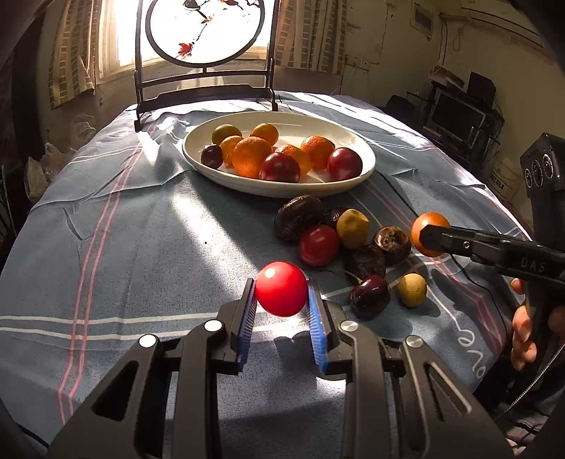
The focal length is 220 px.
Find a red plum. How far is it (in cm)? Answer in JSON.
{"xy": [317, 245], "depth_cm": 15.3}
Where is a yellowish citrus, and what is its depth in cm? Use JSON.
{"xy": [352, 228], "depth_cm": 15.0}
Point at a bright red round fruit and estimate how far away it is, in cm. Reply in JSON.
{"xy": [281, 289], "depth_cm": 10.6}
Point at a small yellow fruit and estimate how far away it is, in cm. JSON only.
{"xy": [410, 289], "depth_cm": 13.5}
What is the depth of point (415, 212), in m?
0.235
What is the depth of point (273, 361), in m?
0.109
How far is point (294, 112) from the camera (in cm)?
50.0
